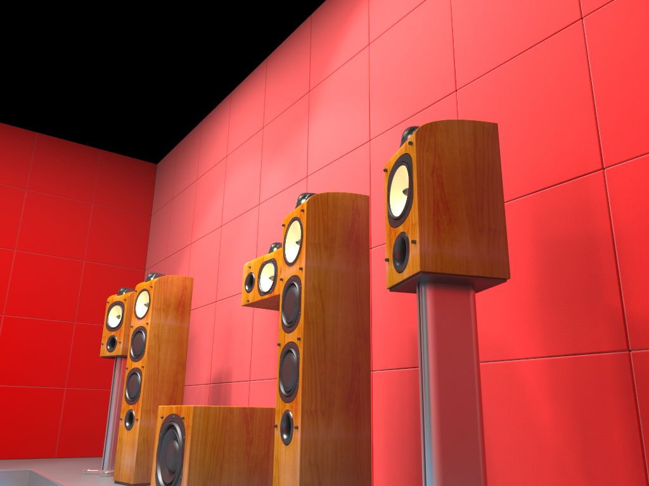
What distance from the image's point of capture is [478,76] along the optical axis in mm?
2018

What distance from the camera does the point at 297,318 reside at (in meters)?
1.71

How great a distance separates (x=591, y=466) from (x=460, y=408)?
466mm

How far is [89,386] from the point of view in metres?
4.36

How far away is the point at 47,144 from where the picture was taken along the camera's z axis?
4601mm

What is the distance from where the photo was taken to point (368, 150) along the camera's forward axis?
2482mm

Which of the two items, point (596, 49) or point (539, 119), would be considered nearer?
point (596, 49)

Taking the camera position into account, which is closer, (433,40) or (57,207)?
(433,40)

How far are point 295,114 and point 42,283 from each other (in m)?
2.57

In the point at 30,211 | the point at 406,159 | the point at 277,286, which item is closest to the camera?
the point at 406,159

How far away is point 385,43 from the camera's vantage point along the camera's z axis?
253cm

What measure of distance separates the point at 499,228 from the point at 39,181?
13.7 ft

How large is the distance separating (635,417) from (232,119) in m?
3.11

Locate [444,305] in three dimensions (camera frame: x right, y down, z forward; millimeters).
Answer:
(281, 146, 1316)

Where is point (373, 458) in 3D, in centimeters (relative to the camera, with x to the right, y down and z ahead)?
(18, 81, 210)

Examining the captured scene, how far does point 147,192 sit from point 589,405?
4.29m

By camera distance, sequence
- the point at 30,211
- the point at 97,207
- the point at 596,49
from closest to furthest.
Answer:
the point at 596,49 → the point at 30,211 → the point at 97,207

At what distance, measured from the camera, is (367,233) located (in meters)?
1.84

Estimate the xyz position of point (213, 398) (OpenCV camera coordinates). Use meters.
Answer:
(-0.65, 0.91, 3.29)

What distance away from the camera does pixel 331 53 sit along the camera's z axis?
9.54ft

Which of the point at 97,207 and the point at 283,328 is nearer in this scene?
the point at 283,328

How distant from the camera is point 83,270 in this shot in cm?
454

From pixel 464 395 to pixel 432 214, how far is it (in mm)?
415
